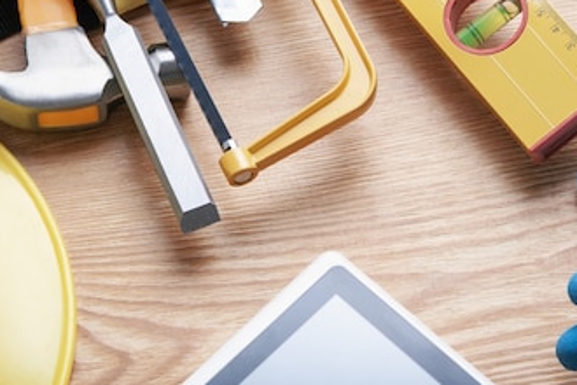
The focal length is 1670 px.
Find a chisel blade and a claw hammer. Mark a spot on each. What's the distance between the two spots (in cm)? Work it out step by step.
Chisel blade: at (158, 126), depth: about 78.7 cm
Claw hammer: at (46, 46), depth: about 81.7 cm
Gap across the image: about 7.0 cm
Depth gap = 81.7 - 78.7 = 3.0 cm
Distance = sqrt(gap across the image^2 + depth gap^2) = sqrt(7.0^2 + 3.0^2) = 7.6 cm
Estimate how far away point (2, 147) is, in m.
0.821
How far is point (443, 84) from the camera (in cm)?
85.5
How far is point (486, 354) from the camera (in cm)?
80.5
